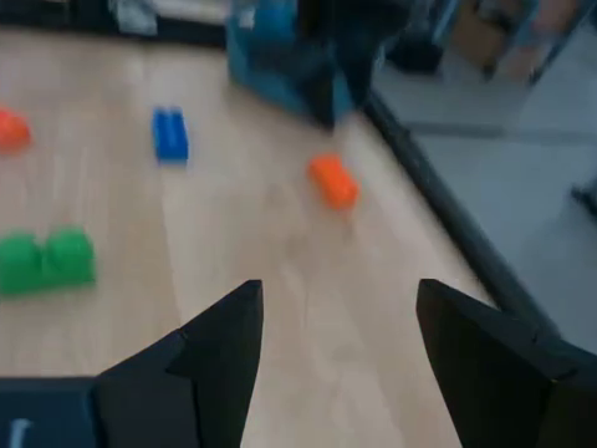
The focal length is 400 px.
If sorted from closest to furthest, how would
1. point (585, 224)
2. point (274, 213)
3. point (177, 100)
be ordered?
point (274, 213)
point (177, 100)
point (585, 224)

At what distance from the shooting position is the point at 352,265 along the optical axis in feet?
1.270

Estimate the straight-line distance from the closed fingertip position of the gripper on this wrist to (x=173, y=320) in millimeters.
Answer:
227

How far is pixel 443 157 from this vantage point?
7.528 feet

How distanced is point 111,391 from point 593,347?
6.623ft

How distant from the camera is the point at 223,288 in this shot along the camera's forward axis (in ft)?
1.095

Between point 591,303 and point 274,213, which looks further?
point 591,303

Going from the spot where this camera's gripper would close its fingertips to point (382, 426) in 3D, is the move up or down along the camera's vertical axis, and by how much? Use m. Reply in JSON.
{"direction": "down", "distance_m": 0.127}

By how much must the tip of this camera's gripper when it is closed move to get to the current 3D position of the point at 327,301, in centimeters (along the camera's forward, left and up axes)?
(24.2, -1.4, -4.9)

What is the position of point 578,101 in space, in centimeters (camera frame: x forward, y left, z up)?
(357.0, -252.4, 110.2)

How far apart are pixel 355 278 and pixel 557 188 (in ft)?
8.336

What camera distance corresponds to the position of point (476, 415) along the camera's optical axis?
77 mm

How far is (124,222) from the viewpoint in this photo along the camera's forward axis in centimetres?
35.3

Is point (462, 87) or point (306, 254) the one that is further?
point (462, 87)

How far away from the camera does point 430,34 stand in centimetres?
301.1

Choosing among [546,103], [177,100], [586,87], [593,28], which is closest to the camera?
[177,100]

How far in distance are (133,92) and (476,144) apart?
96.14 inches

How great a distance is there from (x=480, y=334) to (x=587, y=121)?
13.412ft

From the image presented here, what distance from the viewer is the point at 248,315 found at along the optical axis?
84 mm

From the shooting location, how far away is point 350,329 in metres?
0.338

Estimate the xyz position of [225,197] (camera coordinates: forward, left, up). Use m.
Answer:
(0.406, 0.073, 0.027)

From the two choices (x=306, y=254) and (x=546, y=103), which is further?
(x=546, y=103)

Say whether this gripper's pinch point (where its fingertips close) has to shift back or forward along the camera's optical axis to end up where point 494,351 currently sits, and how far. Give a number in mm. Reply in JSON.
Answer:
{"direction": "back", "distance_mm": 39}

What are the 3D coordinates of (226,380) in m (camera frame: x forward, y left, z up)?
(0.072, 0.013, -0.028)

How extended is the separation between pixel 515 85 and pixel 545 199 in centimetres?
162.7

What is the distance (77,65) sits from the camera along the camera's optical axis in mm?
493

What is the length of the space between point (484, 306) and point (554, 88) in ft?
14.489
